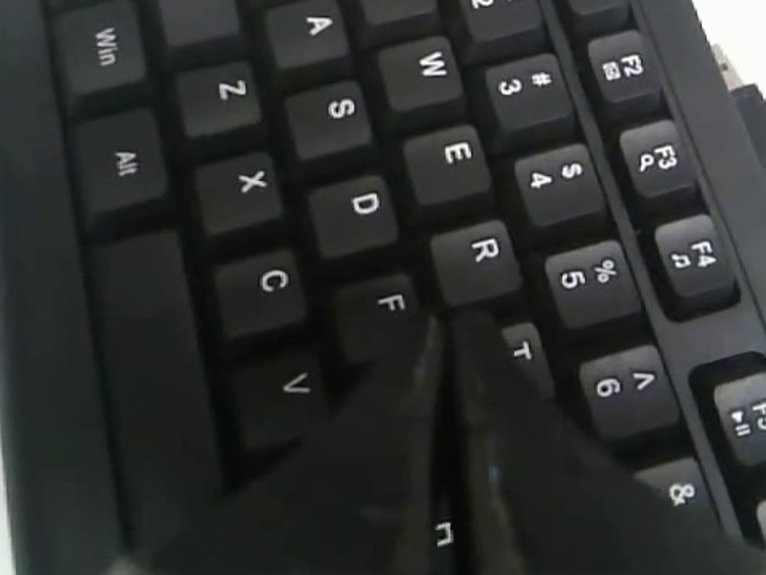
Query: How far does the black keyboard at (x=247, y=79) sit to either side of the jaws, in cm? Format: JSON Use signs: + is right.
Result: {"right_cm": -3.7}
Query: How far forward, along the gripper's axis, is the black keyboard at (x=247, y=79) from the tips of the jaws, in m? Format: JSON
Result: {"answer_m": 0.047}
